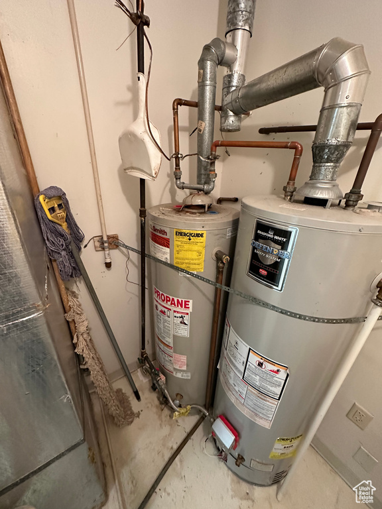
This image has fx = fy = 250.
[request] What's the z-distance of the copper water pipe at 215,326 from the camera, in meters?
[reply] 1.4
[request] how big is the copper water pipe at 215,326 lengthwise
(in meters)
[reply] 0.9
